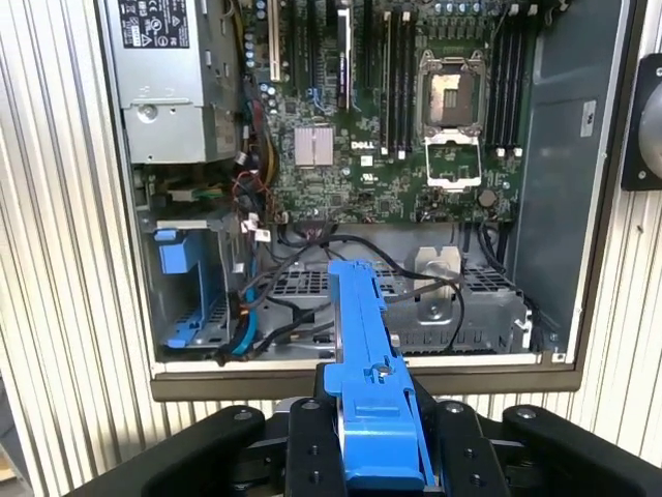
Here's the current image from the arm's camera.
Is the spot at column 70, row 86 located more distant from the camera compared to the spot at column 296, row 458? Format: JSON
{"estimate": true}
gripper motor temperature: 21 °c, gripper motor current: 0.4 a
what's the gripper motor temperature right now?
the gripper motor is at 21 °c.
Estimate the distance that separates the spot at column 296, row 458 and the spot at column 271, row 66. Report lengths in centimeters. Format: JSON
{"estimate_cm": 43.7}
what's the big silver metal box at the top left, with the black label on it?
it looks like the computer's power supply.
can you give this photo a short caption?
a robot gripper holds a blue plastic part over an open desktop computer.
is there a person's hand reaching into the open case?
no, there isn't
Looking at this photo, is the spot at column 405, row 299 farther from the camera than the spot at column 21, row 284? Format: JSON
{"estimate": false}
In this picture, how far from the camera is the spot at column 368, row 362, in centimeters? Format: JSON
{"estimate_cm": 13.2}
